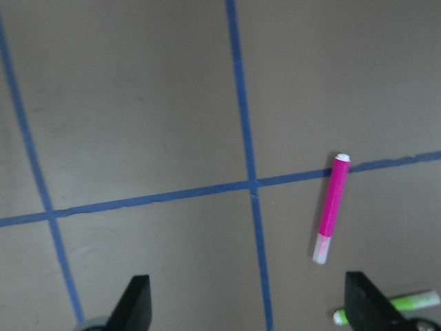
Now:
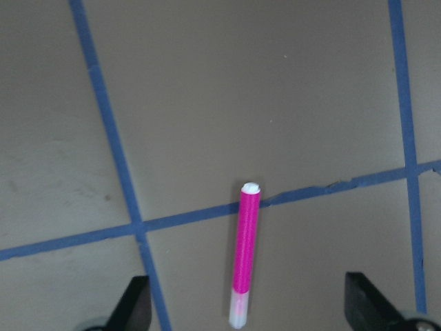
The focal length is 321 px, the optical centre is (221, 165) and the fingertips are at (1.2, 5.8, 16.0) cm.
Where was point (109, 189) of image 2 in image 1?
[235, 154]
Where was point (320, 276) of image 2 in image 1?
[385, 230]
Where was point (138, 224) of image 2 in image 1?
[253, 181]
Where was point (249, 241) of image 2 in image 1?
[337, 197]
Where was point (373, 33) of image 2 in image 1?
out of view
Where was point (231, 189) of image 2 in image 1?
[326, 158]
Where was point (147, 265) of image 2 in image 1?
[255, 213]
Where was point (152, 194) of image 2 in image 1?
[267, 159]
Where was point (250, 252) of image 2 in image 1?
[337, 206]
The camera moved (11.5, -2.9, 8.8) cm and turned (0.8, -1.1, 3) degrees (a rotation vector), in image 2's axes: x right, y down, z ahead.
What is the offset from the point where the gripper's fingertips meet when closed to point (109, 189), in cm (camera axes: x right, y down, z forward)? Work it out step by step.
In image 1: (235, 154)
Lens distortion: small
Corrected for the turn = (235, 154) rotated by (-0.8, 1.1, -3) degrees = (241, 158)
Shift in x = 241 - 109 = 132 px
Pixels from centre = 241 - 221 = 20 px
Depth = (focal length × move right - pixels from centre × move ahead) / shift = (321 × 11.5 - 20 × 8.8) / 132 = (3691.5 - 176) / 132 = 3515.5 / 132 = 26.6 cm
Right of the camera = (x - centre x) × depth / focal length = (109 - 221) × 26.6 / 321 = -9.3 cm
Down from the camera = (y - centre y) × depth / focal length = (189 - 165) × 26.6 / 321 = 2.0 cm
From the fingertips = (right, down, depth) - fingertips = (-9.3, 2.0, 26.6) - (1.2, 5.8, 16.0) = (-10.5, -3.8, 10.6) cm
Would closing now pinch that exact spot? no
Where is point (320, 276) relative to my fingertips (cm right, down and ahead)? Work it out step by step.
In image 1: (385, 230)
Lens distortion: small
Corrected for the turn = (385, 230) rotated by (-0.8, 1.1, -3) degrees = (397, 226)
Shift in x = 397 - 320 = 77 px
Pixels from centre = 397 - 221 = 176 px
Depth = (focal length × move right - pixels from centre × move ahead) / shift = (321 × 11.5 - 176 × 8.8) / 77 = (3691.5 - 1548.8) / 77 = 2142.7 / 77 = 27.8 cm
Right of the camera = (x - centre x) × depth / focal length = (320 - 221) × 27.8 / 321 = 8.6 cm
Down from the camera = (y - centre y) × depth / focal length = (276 - 165) × 27.8 / 321 = 9.6 cm
From the fingertips = (right, down, depth) - fingertips = (8.6, 9.6, 27.8) - (1.2, 5.8, 16.0) = (7.4, 3.8, 11.8) cm
Would closing now pinch that exact spot? no
